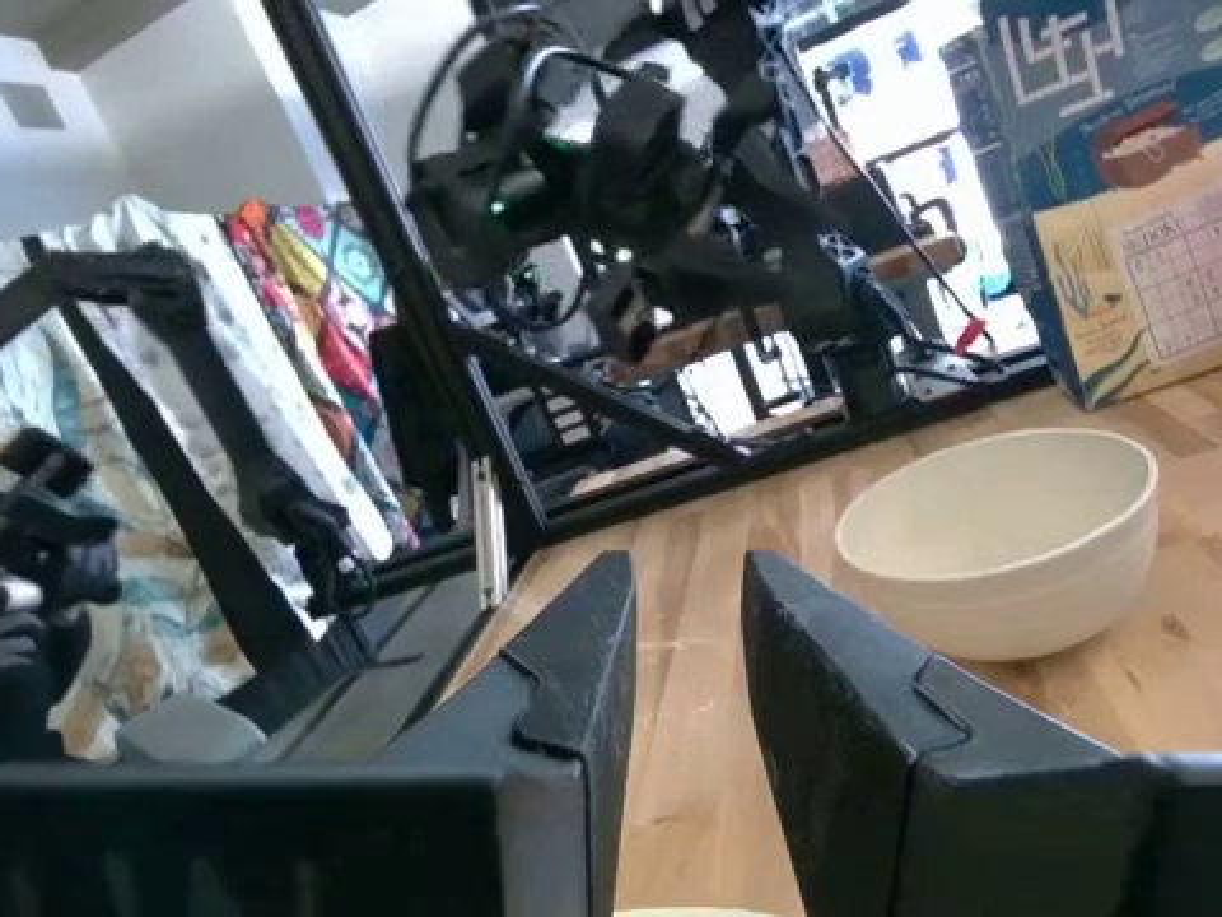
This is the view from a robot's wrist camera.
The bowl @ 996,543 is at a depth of 0.452 m.
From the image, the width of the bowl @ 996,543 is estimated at 0.138 m.
